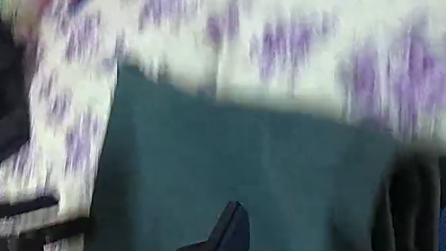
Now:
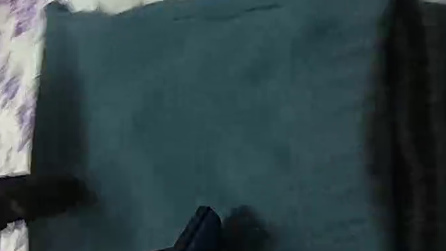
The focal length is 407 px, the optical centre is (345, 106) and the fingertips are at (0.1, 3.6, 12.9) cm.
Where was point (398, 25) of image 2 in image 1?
[411, 169]
